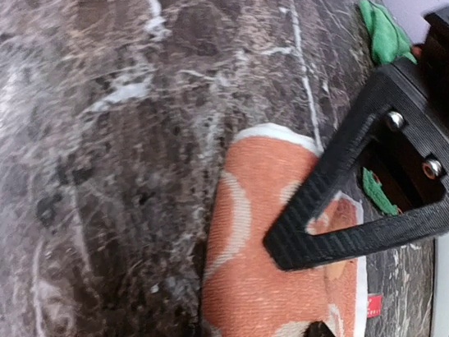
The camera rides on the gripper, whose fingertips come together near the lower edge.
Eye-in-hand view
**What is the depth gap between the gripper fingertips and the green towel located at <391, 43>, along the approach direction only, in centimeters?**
around 26.6 centimeters

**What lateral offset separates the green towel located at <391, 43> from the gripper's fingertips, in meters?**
0.162 meters right

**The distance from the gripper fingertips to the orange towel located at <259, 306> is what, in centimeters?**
around 1.8 centimeters

